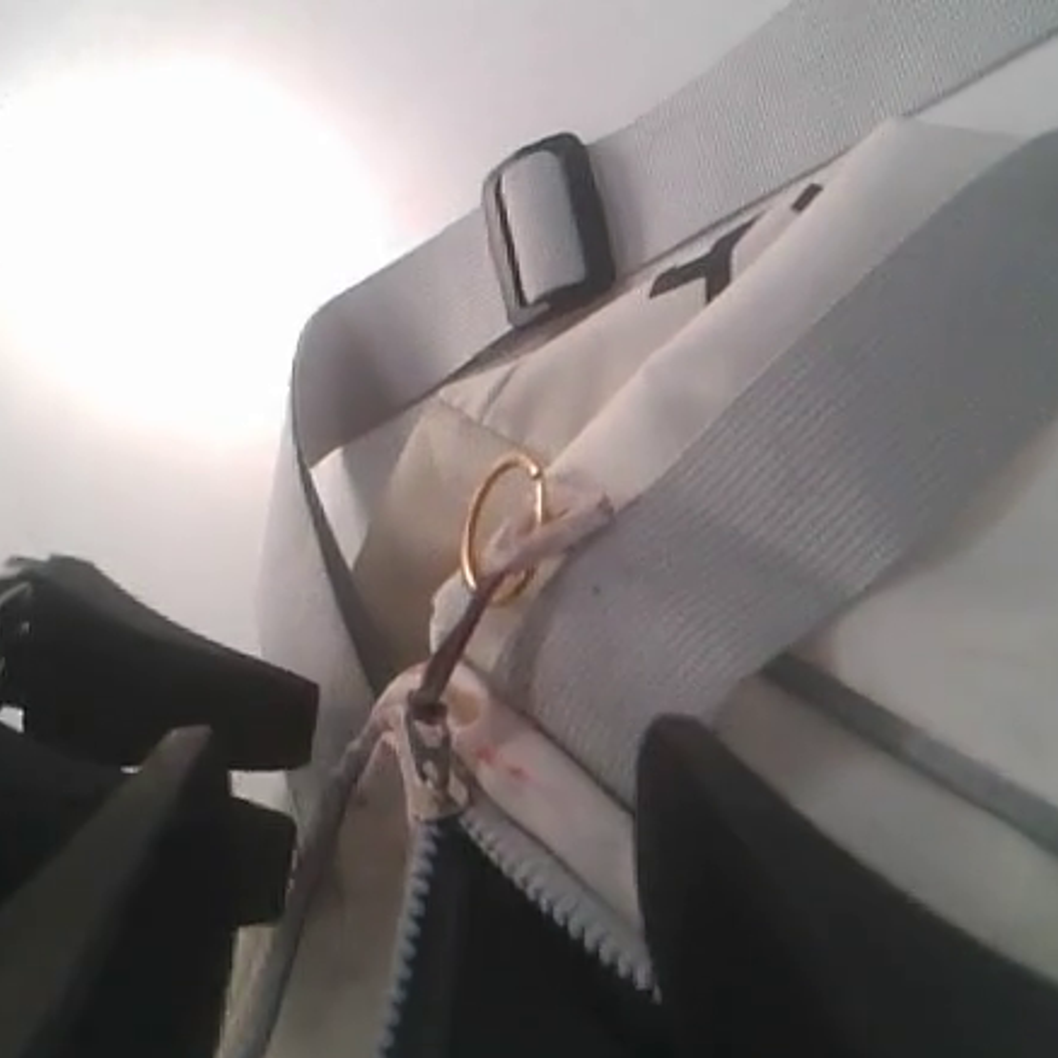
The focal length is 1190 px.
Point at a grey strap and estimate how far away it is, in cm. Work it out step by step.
Pixel: (846, 457)
Edge pixels: (789, 350), (948, 522)
Apparent size = √((948 - 789)² + (522 - 350)²) = 234 px
Real size ≈ 3.7 cm
Depth = focal length × real size / apparent size = 1190 × 3.7 / 234 = 18.8 cm
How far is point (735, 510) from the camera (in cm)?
19.4
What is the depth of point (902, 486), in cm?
18.9
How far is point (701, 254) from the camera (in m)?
0.262
